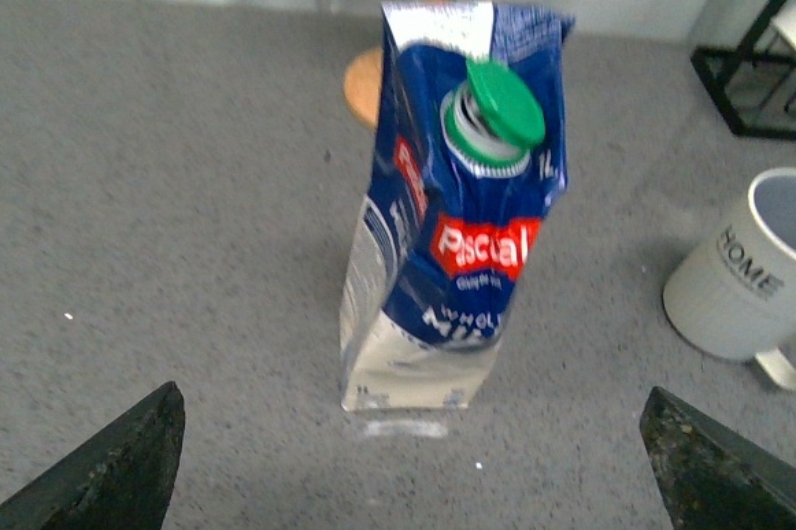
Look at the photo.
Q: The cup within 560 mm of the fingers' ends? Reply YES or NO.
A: YES.
